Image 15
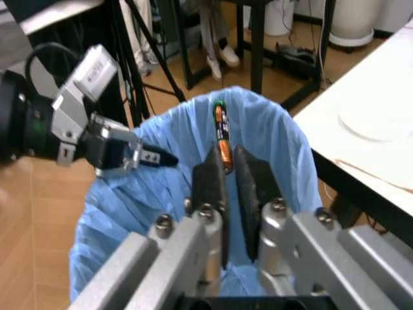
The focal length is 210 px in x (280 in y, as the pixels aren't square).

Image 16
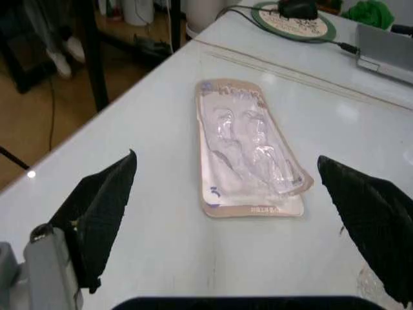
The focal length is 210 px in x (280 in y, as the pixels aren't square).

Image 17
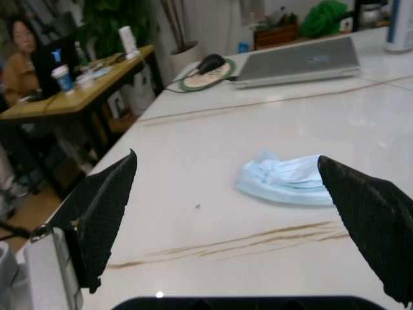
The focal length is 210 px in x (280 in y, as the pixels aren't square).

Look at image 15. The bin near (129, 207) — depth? 9.3 inches
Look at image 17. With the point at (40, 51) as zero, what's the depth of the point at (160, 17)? 53.3 inches
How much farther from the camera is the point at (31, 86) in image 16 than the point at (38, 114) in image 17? 9.4 inches
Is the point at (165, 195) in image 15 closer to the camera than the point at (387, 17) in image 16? Yep
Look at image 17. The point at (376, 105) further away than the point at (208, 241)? Yep
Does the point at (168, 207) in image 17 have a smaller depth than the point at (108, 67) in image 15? Nope
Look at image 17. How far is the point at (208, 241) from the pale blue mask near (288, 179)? 5.9 inches
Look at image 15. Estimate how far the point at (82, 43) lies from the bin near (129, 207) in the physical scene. 22.2 inches
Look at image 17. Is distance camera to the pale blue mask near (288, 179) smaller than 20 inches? Yep
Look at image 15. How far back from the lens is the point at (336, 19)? 77.9 inches
